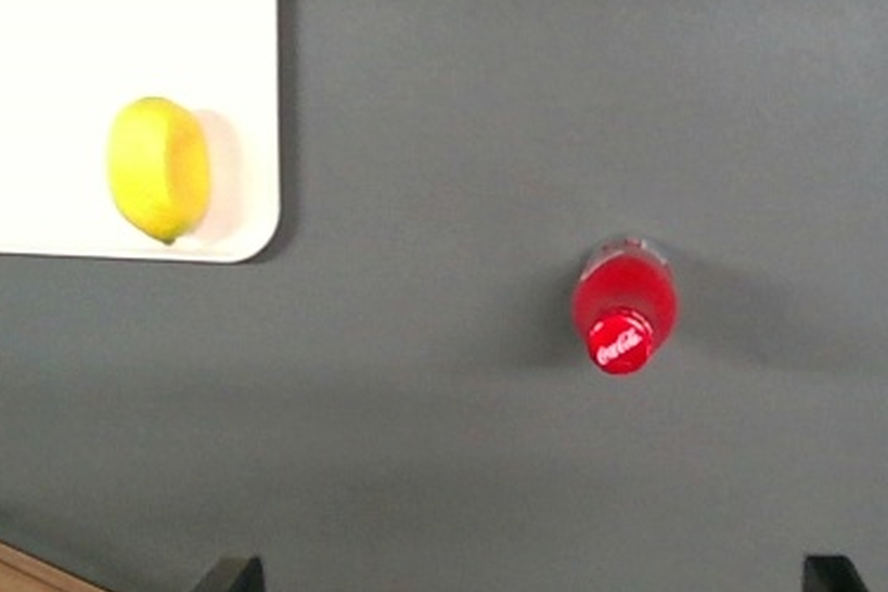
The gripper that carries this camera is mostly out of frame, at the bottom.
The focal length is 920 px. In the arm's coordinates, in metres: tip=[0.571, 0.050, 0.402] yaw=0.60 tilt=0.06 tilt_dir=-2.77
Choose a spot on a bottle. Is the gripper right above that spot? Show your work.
Bottle: pixel (626, 306)
Going straight down, the gripper lands at: (594, 320)
Gap right in the picture ≈ 0.014 m
Gap up in the picture ≈ 0.004 m
Picture right, in the arm's axes = (cos(yaw), sin(yaw)) = (cos(0.60), sin(0.60)) = (0.825, 0.565)
Picture up, in the arm's axes = (-sin(yaw), cos(yaw)) = (-0.565, 0.825)
Move = gap right * picture right + gap up * picture up = 0.014 * (0.825, 0.565) + 0.004 * (-0.565, 0.825) = (0.009, 0.011) m
Target = tip + move = (0.571, 0.050) + (0.009, 0.011) = (0.580, 0.061) m
Distance to move = sqrt(0.009^2 + 0.011^2) = 0.014 m
Lined up (within 0.02 m)? 0.014 < 0.02, so yes
